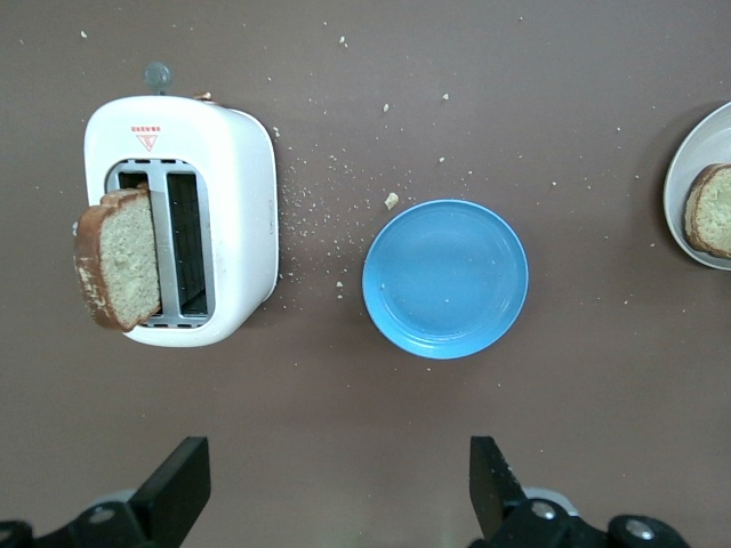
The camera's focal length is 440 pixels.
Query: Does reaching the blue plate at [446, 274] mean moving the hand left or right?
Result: My answer: right.
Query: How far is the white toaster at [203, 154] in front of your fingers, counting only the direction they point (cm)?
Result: Something like 21.2 centimetres.
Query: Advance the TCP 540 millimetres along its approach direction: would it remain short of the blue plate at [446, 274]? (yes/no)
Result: No.
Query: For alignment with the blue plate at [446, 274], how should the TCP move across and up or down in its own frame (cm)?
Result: In the gripper's frame, pointing the fingers straight at the blue plate at [446, 274] calls for a shift of 10.4 centimetres to the right and 3.4 centimetres up.
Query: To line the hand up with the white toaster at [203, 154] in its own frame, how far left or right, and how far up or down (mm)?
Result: Go 126 millimetres to the left and 147 millimetres up.
